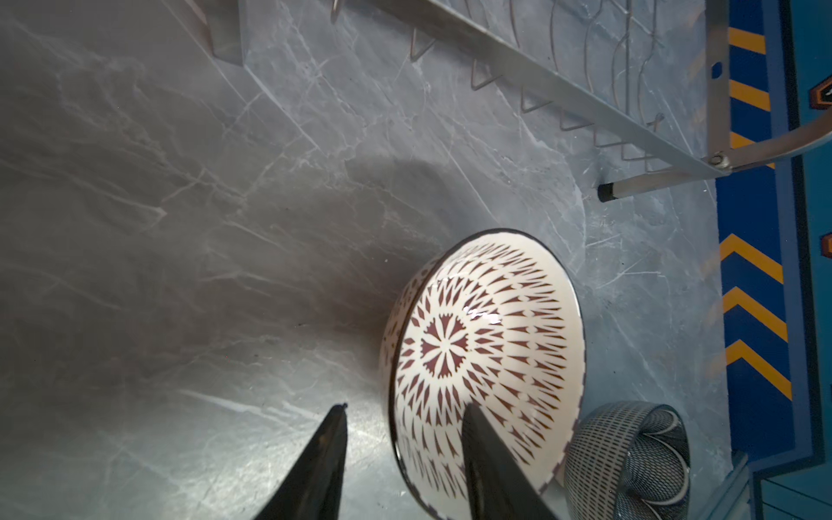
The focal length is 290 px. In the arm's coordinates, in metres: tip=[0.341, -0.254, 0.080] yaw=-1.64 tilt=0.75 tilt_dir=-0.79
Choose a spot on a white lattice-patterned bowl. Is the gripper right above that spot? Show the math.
White lattice-patterned bowl: at (486, 333)
Spot straight below the gripper: (399, 413)
Offset right in the picture ≈ 0.079 m
Offset up in the picture ≈ 0.013 m
Picture right, in the arm's axes = (cos(yaw), sin(yaw)) = (cos(-1.64), sin(-1.64)) = (-0.069, -0.998)
Picture up, in the arm's axes = (-sin(yaw), cos(yaw)) = (0.998, -0.069)
Move = offset right × picture right + offset up × picture up = 0.079 × (-0.069, -0.998) + 0.013 × (0.998, -0.069) = (0.008, -0.080) m
Target = tip + move = (0.341, -0.254) + (0.008, -0.080) = (0.349, -0.334) m
Distance to move = √(0.008² + (-0.080)²) = 0.080 m
Lined up (within 0.02 m)? 0.080 ≥ 0.02, so no
